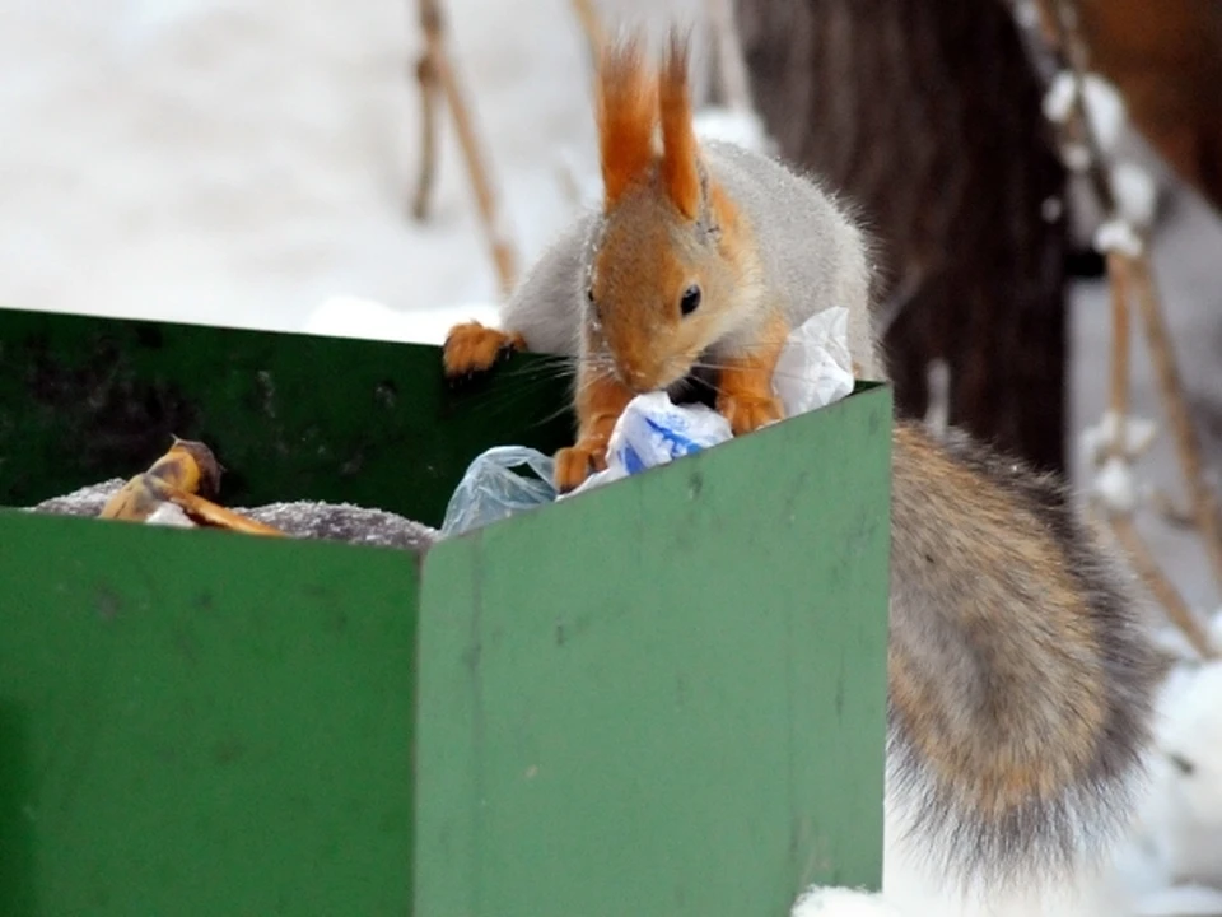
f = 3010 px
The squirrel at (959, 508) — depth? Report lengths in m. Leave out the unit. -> 1.019
